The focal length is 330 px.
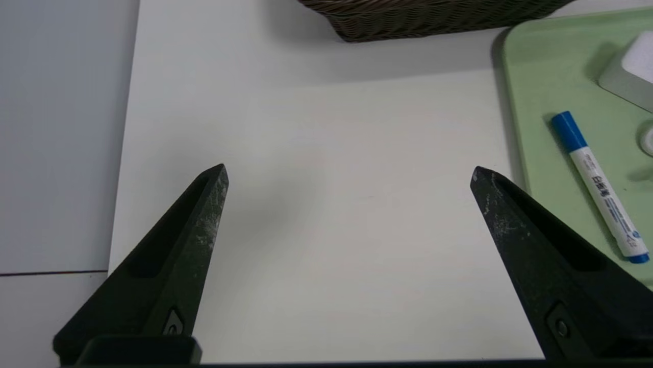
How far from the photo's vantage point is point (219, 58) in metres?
0.394

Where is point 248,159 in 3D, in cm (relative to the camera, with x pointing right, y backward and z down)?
(-8.4, -35.6, -2.9)

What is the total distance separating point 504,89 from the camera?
0.338 meters

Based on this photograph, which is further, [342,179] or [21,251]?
[21,251]

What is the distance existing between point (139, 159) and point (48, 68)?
0.190 metres

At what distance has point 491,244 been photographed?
0.304 meters

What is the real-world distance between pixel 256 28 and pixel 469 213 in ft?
1.053

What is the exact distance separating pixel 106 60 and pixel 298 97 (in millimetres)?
256

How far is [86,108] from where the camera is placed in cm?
39.5

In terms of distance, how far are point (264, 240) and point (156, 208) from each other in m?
0.128

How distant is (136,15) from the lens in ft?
1.380

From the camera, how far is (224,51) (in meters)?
0.395

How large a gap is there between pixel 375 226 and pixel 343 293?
7.0cm

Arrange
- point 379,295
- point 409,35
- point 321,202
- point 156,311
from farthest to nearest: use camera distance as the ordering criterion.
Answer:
point 409,35, point 321,202, point 379,295, point 156,311

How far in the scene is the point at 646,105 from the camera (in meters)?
0.309

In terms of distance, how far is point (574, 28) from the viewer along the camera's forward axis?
1.118 feet

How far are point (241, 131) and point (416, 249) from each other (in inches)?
8.76

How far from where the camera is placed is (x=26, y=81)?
1.367ft

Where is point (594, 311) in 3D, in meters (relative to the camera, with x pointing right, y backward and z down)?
(0.055, -0.067, 0.026)

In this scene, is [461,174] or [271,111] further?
[271,111]

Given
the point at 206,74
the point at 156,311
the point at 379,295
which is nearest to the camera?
the point at 156,311

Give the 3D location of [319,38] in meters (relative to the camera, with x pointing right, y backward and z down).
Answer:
(-0.007, -0.382, -0.172)

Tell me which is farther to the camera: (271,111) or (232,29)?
(232,29)
